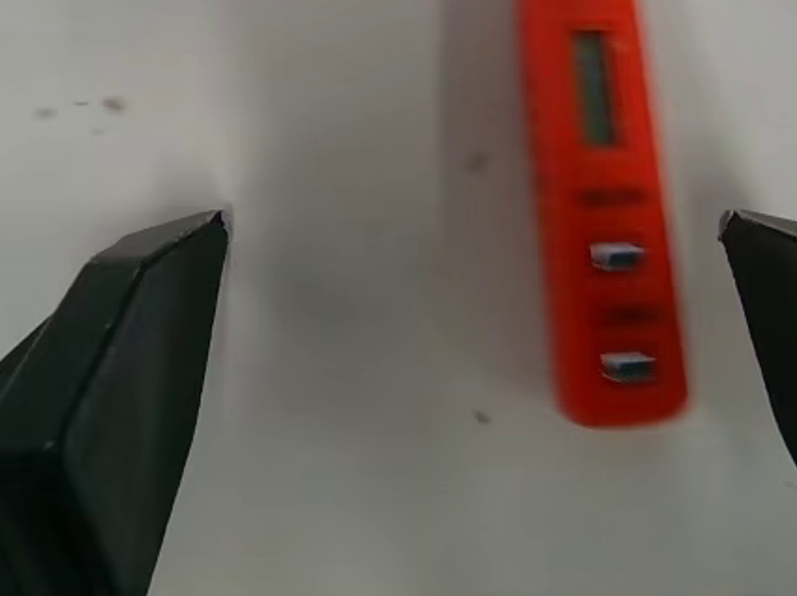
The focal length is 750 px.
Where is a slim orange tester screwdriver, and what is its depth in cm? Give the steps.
Position in the image: (595, 102)
Endpoints: (527, 91), (648, 78)
Apparent span = √((648 − 527)² + (91 − 78)²) = 122 px
Real span ≈ 1.6 cm
Depth = focal length × real span / apparent span = 750 × 1.6 / 122 = 9.8 cm
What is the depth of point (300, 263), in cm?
10.3
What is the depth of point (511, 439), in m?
0.100
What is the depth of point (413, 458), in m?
0.099
